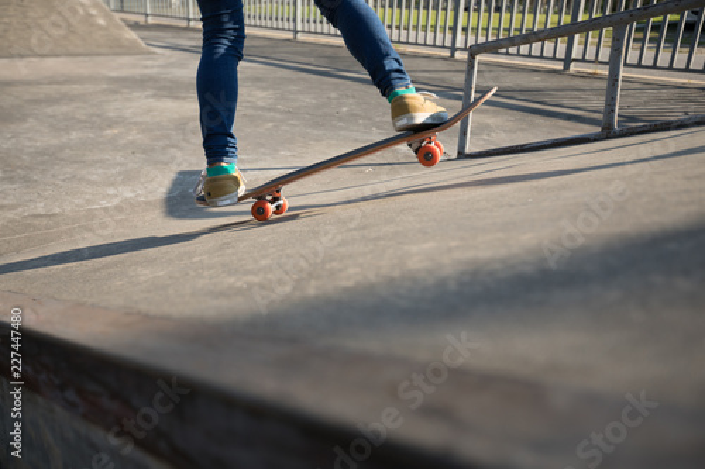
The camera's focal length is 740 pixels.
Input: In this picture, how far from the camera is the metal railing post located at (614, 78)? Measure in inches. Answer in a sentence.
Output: The distance between the lens and the metal railing post located at (614, 78) is 108.2 in.
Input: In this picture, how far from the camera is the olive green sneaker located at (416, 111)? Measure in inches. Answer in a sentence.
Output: The distance between the lens and the olive green sneaker located at (416, 111) is 76.2 in.
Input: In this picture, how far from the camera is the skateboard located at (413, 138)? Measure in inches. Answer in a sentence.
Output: The distance between the lens and the skateboard located at (413, 138) is 80.2 in.
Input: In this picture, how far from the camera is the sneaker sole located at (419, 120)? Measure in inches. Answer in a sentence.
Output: The distance between the lens and the sneaker sole located at (419, 120) is 76.6 in.
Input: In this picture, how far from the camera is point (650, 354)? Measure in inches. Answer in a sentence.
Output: The distance between the lens and point (650, 354) is 39.9 in.
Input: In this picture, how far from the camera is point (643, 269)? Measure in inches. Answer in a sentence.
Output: The distance between the lens and point (643, 269) is 44.9 in.
